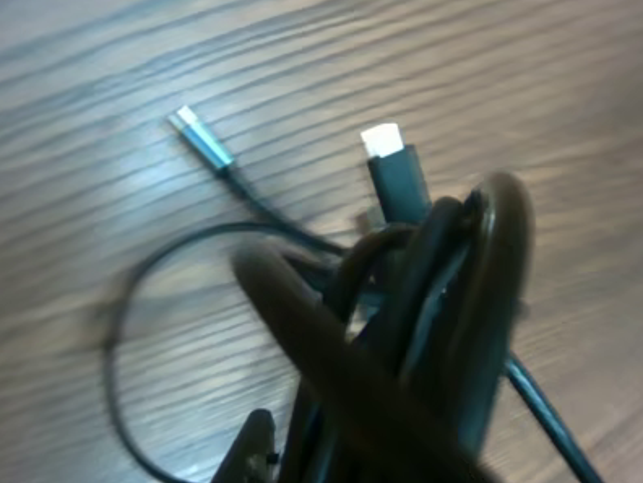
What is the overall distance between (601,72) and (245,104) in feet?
0.666

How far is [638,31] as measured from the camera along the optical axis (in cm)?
30.3

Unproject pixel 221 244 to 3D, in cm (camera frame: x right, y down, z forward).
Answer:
(-4.1, 0.1, 21.4)

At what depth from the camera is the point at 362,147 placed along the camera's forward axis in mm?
237

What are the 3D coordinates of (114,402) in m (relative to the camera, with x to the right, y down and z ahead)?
(-0.080, 0.062, 0.200)

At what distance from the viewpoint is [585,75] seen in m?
0.289

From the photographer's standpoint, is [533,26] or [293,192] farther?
[533,26]

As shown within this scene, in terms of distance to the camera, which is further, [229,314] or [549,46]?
[549,46]

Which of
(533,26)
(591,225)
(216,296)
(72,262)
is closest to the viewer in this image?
(72,262)

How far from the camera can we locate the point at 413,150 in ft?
0.813

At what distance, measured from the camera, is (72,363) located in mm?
193

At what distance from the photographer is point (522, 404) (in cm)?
28.5

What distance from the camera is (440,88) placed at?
0.826ft

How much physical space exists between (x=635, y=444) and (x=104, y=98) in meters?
0.352

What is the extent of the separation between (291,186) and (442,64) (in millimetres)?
96

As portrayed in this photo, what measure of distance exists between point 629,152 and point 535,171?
0.235 feet

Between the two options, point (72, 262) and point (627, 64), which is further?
point (627, 64)

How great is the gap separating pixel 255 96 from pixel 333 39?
0.044m

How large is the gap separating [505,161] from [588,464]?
7.25 inches

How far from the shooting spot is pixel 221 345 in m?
0.216

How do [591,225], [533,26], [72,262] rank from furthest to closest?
1. [591,225]
2. [533,26]
3. [72,262]

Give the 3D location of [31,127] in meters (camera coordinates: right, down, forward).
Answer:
(-0.103, -0.040, 0.184)

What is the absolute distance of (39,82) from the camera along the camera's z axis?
0.603 feet
